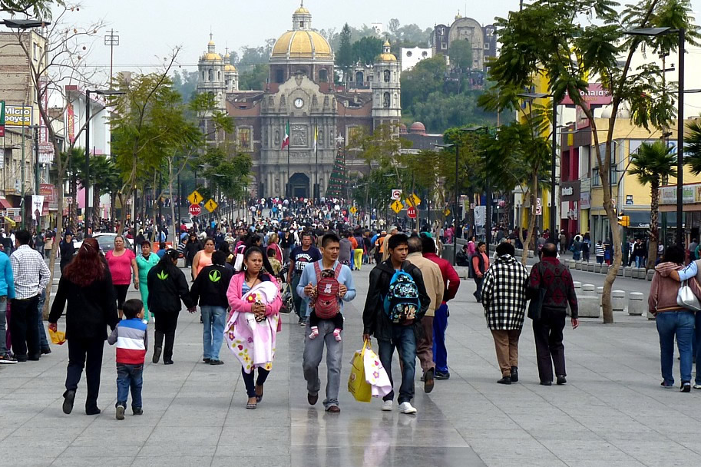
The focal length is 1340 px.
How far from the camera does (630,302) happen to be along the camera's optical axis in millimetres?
26619

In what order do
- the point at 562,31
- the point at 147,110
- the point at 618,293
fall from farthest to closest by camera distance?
1. the point at 147,110
2. the point at 618,293
3. the point at 562,31

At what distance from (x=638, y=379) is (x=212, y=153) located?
61376 mm

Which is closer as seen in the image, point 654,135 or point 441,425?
point 441,425

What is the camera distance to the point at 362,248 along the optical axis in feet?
159

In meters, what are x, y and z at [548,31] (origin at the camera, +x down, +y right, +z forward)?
(-3.57, 3.50, 23.72)

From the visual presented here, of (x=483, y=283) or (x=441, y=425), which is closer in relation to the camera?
(x=441, y=425)

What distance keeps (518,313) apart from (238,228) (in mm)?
42264

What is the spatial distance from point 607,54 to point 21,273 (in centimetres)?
1209

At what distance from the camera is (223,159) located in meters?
79.5

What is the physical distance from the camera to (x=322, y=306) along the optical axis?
1188 cm

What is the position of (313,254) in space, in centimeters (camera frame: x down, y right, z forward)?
(36, -62, 2254)

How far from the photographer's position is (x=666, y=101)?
25.1 meters

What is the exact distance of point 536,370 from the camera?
52.6 feet

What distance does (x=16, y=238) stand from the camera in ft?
55.7

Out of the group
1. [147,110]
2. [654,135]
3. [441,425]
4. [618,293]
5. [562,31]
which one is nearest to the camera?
[441,425]

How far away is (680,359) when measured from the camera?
13.9 metres

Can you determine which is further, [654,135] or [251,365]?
[654,135]

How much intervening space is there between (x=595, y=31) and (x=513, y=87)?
360cm

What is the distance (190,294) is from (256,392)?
14.8 feet

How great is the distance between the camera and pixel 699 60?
258 feet

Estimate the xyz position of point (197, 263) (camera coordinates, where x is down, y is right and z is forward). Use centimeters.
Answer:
(44, -229, 2001)

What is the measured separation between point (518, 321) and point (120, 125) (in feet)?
105
